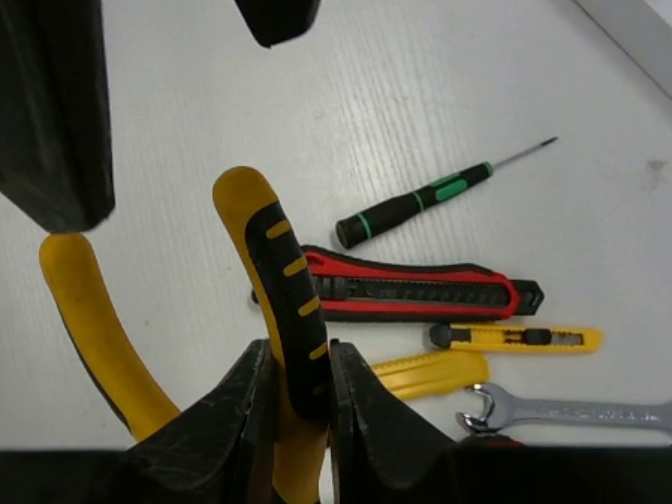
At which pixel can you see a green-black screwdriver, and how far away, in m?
(443, 189), 0.337 m

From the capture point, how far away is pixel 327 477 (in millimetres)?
313

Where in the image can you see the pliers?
[277,259]

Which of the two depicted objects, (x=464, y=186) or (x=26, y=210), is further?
(x=464, y=186)

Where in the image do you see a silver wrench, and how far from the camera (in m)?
(584,409), 0.338 m

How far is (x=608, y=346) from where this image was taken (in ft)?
1.138

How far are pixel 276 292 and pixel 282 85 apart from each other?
246 millimetres

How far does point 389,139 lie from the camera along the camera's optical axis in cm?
34.9

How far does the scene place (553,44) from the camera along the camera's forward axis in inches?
14.67

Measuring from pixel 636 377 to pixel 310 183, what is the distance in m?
0.219

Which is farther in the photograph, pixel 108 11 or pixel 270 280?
pixel 108 11

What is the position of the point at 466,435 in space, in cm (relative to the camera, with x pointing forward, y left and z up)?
(32.9, -7.2, -10.3)

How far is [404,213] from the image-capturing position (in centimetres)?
33.1

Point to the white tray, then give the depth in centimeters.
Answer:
[666,33], 34.6 centimeters

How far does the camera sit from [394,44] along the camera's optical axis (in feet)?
1.178

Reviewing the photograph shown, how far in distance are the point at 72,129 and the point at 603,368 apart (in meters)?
0.344

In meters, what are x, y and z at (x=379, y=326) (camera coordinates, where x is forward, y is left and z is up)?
(0.331, -0.024, -0.042)

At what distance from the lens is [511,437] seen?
331 millimetres

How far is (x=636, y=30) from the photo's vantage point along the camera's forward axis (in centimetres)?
35.9

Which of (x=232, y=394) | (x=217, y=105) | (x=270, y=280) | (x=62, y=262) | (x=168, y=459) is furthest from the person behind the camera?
(x=217, y=105)

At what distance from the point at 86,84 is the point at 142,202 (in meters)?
0.276
